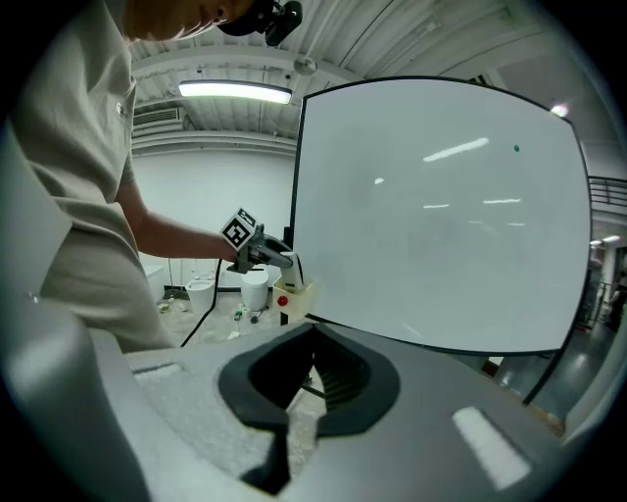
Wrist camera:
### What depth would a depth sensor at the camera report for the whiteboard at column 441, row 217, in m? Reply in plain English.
The whiteboard at column 441, row 217 sits about 0.31 m away.

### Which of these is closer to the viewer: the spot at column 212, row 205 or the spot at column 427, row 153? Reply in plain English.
The spot at column 427, row 153.

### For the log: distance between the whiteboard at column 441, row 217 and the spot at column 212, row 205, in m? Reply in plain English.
About 2.78 m.

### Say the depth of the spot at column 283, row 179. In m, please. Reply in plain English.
It's roughly 2.48 m from the lens.

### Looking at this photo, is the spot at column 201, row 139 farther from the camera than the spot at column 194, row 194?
no

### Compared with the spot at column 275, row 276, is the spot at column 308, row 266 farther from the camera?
no

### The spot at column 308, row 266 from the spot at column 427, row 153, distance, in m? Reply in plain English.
0.51 m or so.

